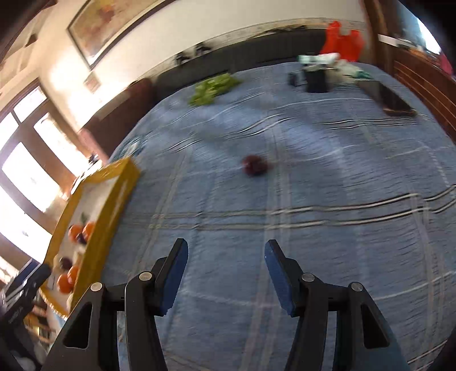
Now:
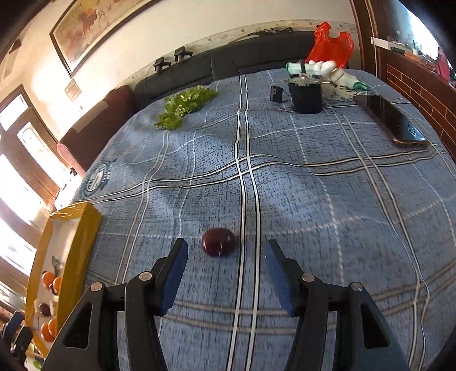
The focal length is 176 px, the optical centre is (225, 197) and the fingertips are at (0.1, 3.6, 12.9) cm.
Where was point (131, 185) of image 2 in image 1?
[169, 146]
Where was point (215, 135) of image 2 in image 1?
[245, 106]
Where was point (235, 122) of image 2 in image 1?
[260, 98]
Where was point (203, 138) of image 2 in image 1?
[235, 108]
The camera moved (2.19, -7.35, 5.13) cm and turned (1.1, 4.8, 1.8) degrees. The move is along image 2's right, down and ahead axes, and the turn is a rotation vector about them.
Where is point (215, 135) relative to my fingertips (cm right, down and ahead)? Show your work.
Match in image 1: (245, 106)
Lens distortion: too large to triangulate
Depth ≈ 25.5 cm
Right of the camera ≈ -1.5 cm
Down from the camera ≈ -9.4 cm
Offset = (right, down, depth) − fingertips = (-1.5, -9.4, 25.5) − (0.1, 3.6, 12.9) = (-1.6, -13.0, 12.6) cm
Between the fingers? no
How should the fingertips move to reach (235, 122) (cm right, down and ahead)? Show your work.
Match in image 1: (260, 98)
Lens distortion: too large to triangulate
Depth ≈ 27.7 cm
Right of the camera ≈ 1.7 cm
Down from the camera ≈ -12.6 cm
Offset = (right, down, depth) − fingertips = (1.7, -12.6, 27.7) − (0.1, 3.6, 12.9) = (1.6, -16.2, 14.8) cm
Between the fingers? no
